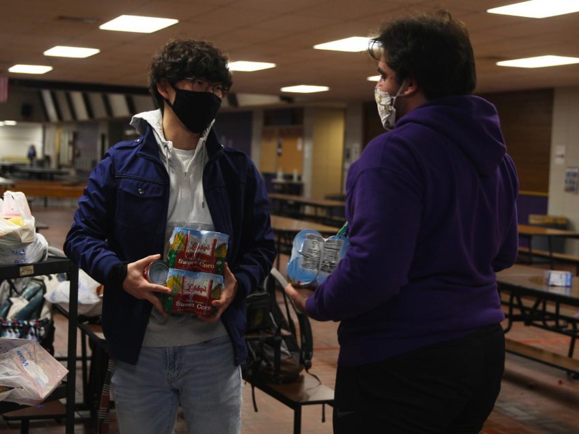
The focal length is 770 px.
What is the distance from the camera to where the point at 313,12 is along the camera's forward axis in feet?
24.7

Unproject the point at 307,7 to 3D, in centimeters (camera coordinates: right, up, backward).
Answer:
(17, 199, -730)

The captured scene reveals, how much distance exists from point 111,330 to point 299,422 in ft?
3.80

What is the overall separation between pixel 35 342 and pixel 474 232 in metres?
1.95

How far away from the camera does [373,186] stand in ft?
5.06

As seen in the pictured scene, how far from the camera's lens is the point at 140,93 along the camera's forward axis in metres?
17.4

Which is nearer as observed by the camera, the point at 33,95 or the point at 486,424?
the point at 486,424

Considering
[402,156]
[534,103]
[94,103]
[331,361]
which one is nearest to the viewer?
[402,156]

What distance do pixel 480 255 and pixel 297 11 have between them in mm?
6215

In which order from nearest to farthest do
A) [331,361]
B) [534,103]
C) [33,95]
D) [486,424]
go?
[486,424]
[331,361]
[534,103]
[33,95]

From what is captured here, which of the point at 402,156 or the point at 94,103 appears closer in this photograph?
the point at 402,156

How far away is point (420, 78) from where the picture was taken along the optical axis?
5.41 feet

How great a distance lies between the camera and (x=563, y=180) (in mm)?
12610

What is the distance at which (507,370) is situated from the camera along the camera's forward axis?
565cm

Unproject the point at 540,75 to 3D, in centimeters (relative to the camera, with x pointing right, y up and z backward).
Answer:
(372, 210, -1131)

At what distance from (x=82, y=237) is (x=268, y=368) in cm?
146

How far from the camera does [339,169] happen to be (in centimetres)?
1936

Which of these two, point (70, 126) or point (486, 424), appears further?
point (70, 126)

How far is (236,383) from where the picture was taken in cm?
207

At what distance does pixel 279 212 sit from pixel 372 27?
8538 millimetres

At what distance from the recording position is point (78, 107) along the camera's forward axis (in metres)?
29.7

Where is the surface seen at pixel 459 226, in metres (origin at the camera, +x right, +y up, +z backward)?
(0.35, -0.02, -1.59)

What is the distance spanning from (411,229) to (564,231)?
32.0 feet
